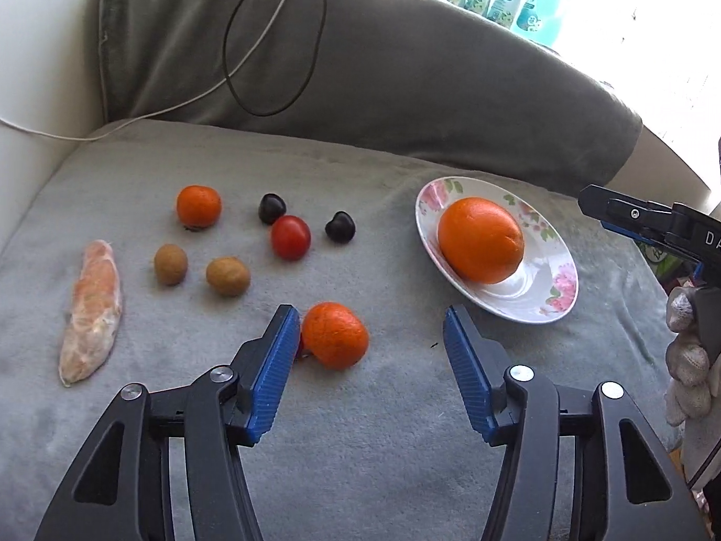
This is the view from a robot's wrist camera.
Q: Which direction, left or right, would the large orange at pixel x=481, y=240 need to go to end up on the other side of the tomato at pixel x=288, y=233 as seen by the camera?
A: left
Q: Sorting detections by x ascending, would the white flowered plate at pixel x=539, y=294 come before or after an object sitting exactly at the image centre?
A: after
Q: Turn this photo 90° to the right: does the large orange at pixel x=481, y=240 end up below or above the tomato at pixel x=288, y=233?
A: below
